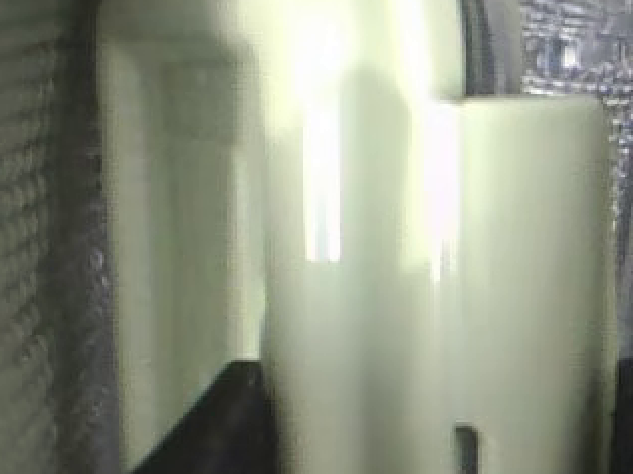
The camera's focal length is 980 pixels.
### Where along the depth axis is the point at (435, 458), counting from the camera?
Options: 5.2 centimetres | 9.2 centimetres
9.2 centimetres

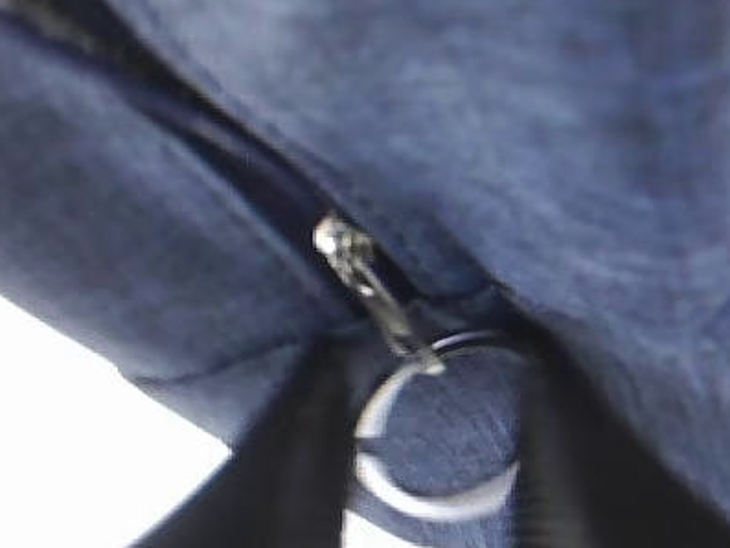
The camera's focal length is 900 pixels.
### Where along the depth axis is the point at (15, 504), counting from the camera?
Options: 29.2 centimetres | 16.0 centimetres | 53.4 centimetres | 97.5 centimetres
29.2 centimetres

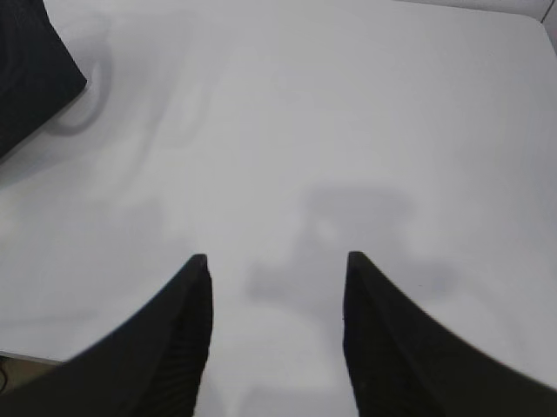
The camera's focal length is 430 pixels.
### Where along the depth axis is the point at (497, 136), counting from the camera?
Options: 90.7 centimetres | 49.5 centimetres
49.5 centimetres

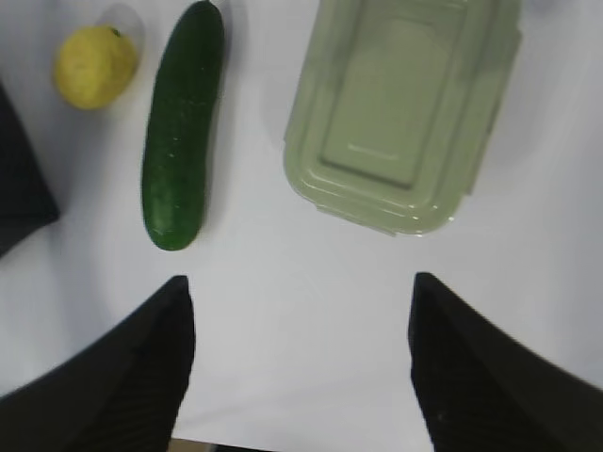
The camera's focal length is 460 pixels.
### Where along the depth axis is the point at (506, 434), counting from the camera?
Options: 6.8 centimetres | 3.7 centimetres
6.8 centimetres

